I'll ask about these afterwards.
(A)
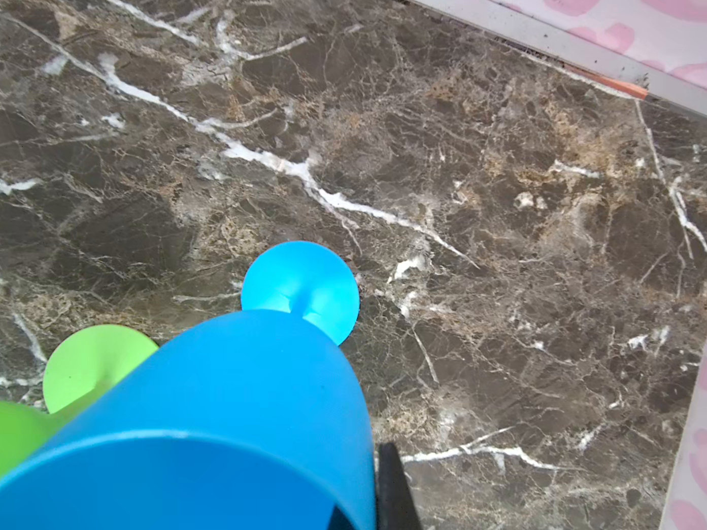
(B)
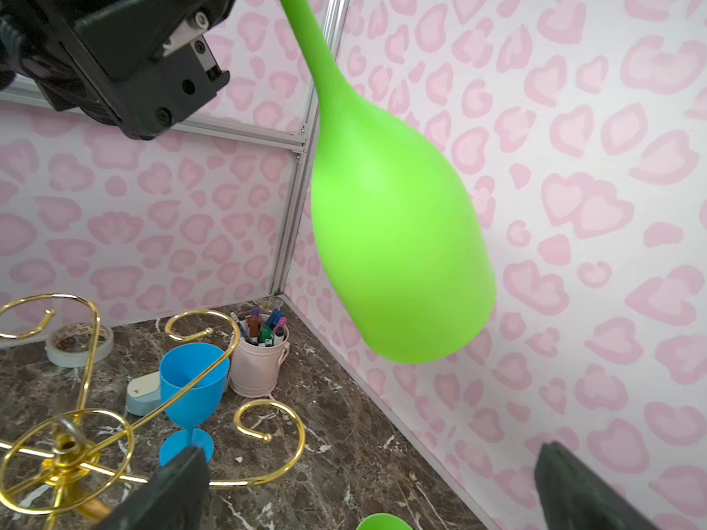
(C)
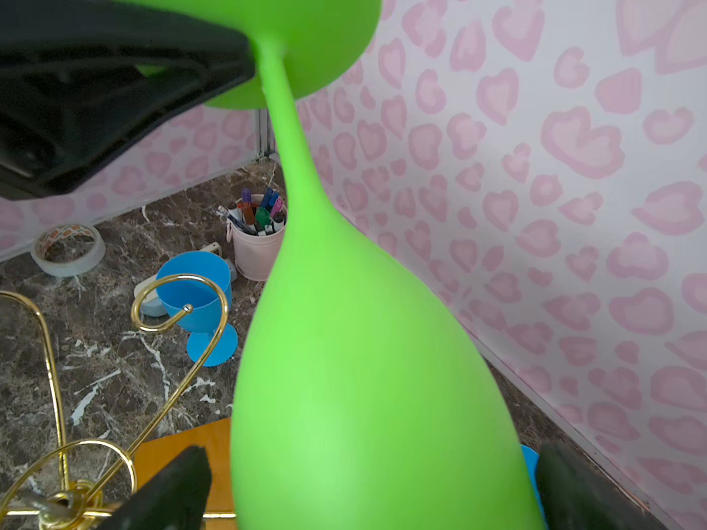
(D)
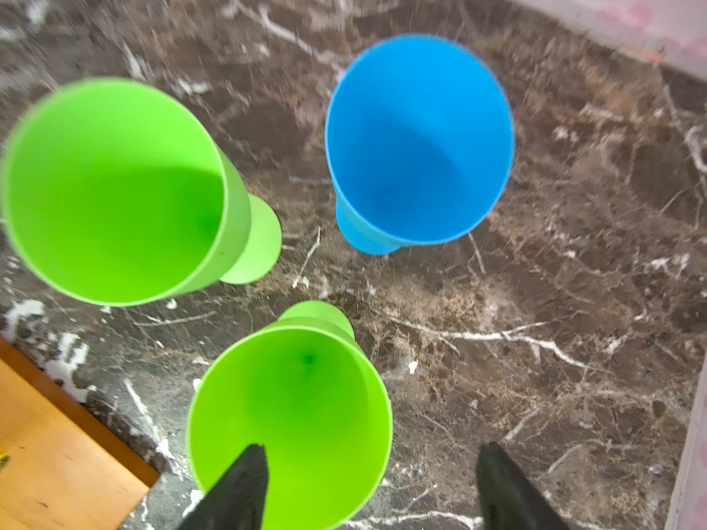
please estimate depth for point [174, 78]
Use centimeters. ~30.4 centimetres
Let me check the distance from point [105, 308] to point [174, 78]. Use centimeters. ~19.2 centimetres
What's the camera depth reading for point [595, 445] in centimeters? ~32.1 centimetres
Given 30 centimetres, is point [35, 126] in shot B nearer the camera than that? No
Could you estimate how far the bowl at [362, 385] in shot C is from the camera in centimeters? ~6.7 centimetres
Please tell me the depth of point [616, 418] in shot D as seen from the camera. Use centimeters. ~32.3 centimetres
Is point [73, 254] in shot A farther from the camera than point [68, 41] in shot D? No
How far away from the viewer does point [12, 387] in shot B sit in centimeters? ~54.7 centimetres
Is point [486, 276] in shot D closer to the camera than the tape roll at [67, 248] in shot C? Yes
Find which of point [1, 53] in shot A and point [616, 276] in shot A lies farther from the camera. Point [616, 276] in shot A
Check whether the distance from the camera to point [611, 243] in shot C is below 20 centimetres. No
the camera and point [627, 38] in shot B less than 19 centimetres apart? No
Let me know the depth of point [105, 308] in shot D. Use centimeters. ~29.7 centimetres
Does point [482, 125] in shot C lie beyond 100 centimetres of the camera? No
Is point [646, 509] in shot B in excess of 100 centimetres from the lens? No
